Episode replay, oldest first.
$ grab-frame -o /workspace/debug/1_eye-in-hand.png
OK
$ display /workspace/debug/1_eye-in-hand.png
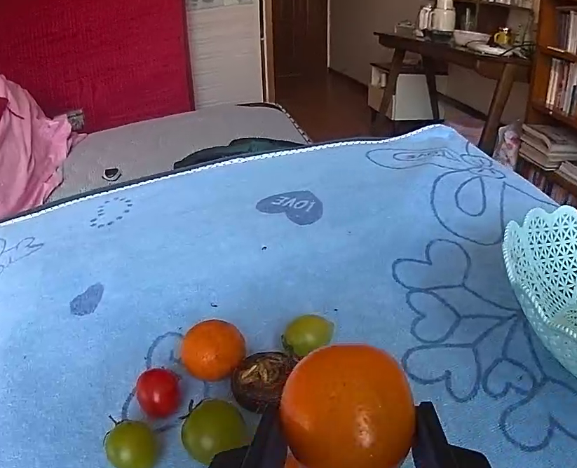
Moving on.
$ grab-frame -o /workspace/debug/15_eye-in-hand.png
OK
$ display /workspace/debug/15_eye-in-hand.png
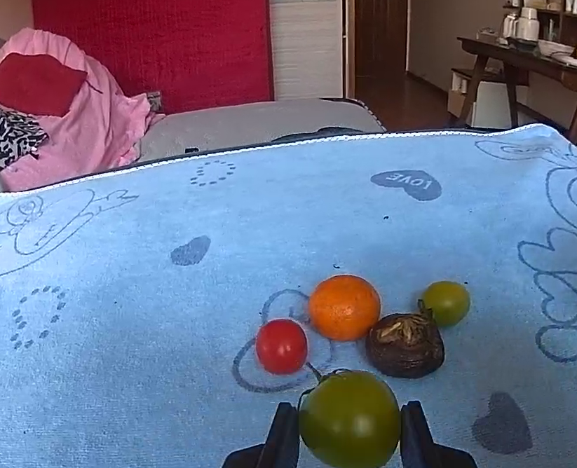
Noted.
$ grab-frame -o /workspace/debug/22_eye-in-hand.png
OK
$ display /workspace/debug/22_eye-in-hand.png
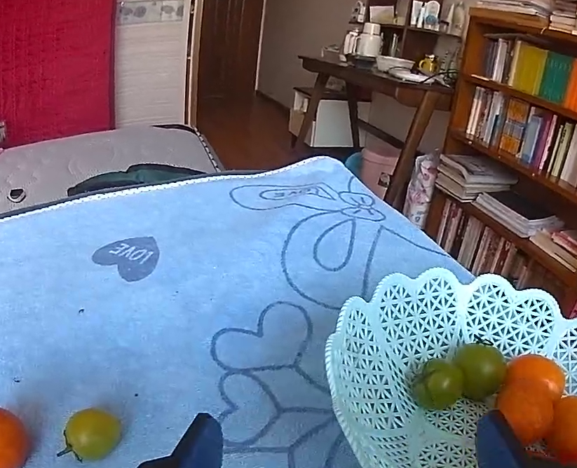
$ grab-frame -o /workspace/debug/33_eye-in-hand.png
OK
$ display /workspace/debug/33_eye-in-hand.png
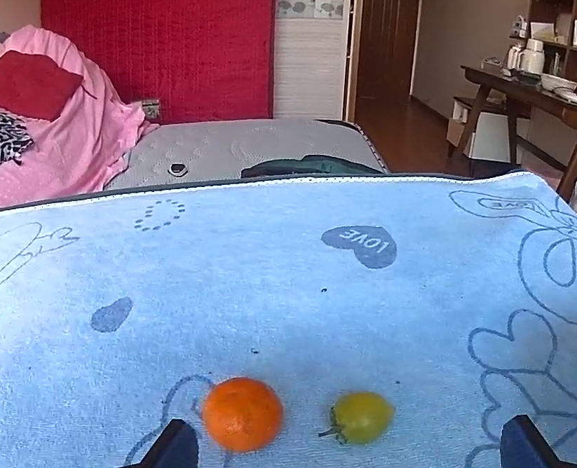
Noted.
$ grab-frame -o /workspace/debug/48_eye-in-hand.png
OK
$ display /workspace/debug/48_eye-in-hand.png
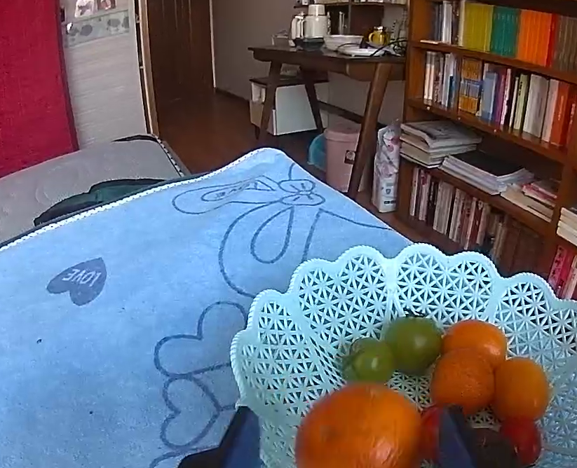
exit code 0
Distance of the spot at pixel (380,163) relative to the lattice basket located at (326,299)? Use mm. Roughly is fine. 1746 millimeters
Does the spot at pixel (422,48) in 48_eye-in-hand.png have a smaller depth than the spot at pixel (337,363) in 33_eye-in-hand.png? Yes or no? no
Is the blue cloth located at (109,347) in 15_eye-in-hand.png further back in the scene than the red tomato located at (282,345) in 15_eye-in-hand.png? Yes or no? yes
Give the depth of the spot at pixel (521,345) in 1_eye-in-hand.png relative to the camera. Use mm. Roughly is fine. 249 millimeters
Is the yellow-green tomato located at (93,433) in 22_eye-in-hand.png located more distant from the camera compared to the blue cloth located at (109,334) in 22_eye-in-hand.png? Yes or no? no
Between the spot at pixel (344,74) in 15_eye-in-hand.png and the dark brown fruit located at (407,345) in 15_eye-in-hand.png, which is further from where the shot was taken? the spot at pixel (344,74) in 15_eye-in-hand.png
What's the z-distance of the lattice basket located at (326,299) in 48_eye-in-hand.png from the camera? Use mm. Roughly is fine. 262 millimeters
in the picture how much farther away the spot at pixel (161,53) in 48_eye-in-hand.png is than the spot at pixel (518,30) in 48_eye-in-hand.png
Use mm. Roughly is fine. 3601 millimeters
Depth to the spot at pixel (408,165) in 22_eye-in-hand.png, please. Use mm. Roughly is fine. 1768 millimeters
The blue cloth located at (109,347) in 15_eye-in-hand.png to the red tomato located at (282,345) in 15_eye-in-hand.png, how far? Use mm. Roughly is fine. 114 millimeters
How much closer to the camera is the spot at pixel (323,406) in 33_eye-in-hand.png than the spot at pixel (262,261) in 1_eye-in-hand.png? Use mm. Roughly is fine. 134 millimeters
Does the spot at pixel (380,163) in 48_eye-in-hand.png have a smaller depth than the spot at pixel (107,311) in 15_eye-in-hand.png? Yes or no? no
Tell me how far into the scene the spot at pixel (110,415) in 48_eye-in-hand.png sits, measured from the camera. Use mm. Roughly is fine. 238 millimeters
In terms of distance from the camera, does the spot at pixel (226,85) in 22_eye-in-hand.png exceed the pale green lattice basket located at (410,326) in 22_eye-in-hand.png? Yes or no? yes
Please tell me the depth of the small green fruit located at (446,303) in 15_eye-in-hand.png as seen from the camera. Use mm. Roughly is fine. 230 millimeters
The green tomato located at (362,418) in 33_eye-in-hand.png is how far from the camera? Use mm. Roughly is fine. 193 millimeters
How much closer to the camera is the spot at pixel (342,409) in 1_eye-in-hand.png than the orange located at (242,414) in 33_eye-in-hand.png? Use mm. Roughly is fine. 93 millimeters
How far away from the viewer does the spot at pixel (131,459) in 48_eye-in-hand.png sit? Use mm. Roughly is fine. 210 millimeters
